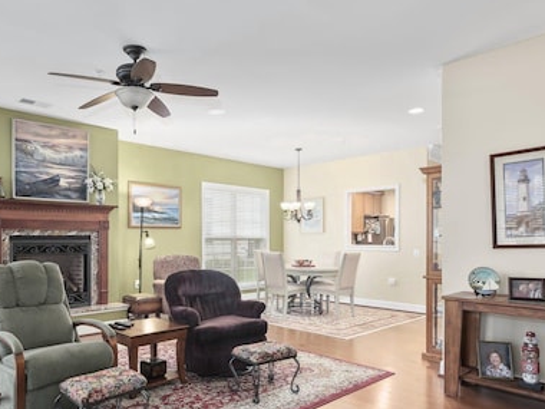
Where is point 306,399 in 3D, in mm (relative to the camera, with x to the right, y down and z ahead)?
(253, 1530, 3314)

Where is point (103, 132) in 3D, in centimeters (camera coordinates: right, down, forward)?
(-239, -101, 588)

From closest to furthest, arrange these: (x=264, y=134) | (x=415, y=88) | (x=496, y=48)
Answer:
(x=496, y=48)
(x=415, y=88)
(x=264, y=134)

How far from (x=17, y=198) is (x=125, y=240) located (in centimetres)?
196

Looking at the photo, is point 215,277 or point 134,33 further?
point 215,277

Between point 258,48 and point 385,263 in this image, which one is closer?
point 258,48

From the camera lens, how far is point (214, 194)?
8154mm

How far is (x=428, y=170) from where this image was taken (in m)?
4.82

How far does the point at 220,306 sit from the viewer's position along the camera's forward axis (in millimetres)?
4193

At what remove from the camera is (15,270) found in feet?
9.94

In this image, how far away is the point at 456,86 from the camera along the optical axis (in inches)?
164

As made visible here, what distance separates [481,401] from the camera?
354 cm

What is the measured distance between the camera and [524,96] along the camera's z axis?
12.5 ft

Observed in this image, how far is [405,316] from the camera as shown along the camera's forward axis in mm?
7166

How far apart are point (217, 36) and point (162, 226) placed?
4.27 m

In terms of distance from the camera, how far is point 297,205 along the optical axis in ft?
25.1

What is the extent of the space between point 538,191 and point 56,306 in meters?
3.91

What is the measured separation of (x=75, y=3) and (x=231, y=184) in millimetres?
5753

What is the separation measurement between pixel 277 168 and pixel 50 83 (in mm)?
5897

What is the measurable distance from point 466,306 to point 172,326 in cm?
238

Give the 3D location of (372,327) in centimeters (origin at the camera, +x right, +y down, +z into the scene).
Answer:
(136, 175, 617)

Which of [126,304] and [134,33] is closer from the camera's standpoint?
[134,33]

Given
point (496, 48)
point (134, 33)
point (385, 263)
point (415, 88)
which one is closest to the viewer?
point (134, 33)
